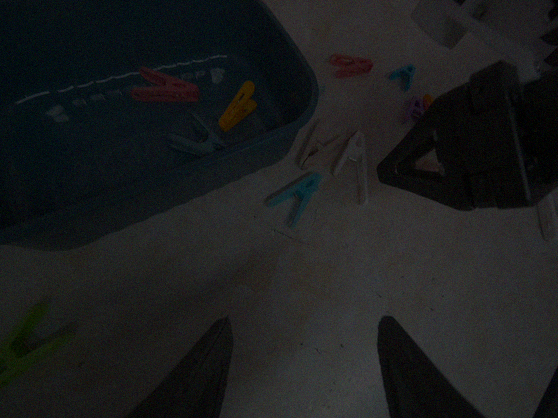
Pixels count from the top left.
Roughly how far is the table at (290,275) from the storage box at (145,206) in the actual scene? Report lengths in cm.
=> 11.7
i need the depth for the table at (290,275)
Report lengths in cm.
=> 19.5
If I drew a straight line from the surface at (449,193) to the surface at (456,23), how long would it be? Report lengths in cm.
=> 10.0
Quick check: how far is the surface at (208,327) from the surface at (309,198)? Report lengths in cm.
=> 12.4
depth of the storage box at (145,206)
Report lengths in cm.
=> 16.8
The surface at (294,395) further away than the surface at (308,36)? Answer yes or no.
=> No.
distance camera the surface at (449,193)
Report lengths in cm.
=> 13.7
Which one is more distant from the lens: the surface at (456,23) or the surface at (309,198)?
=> surface at (309,198)
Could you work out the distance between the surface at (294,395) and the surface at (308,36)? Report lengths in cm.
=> 37.0
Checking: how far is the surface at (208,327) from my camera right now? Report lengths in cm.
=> 17.5
